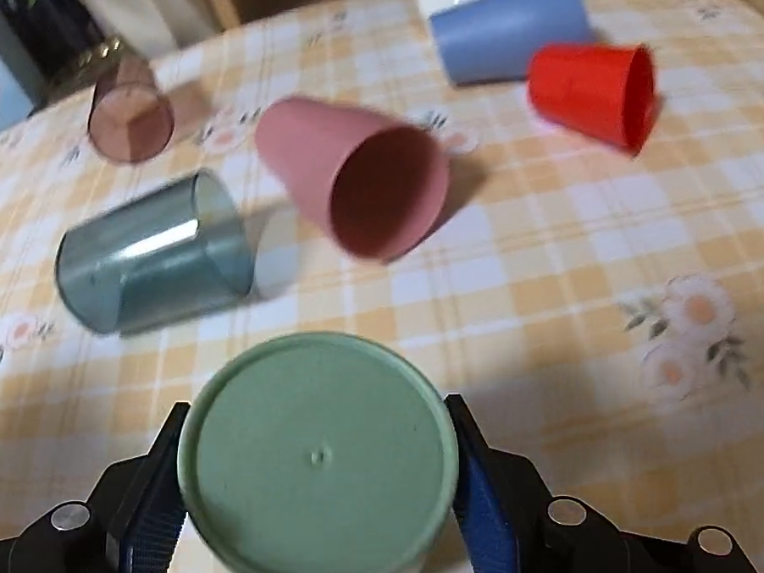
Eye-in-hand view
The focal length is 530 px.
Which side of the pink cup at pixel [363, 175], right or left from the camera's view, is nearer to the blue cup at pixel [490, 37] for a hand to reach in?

Right

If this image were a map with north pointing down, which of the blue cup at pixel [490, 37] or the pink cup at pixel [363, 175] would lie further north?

The pink cup

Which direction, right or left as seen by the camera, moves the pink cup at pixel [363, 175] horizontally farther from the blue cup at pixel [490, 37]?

Left

